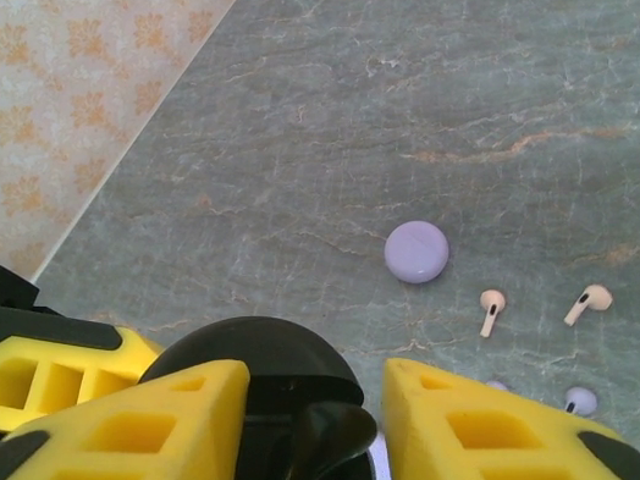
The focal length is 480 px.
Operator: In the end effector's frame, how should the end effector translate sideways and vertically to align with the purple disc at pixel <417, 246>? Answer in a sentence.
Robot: The sideways and vertical offset from the gripper's axis to the purple disc at pixel <417, 246> is 8.2 cm to the right and 11.9 cm down.
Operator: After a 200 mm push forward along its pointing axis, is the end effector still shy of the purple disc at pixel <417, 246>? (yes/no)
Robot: Yes.
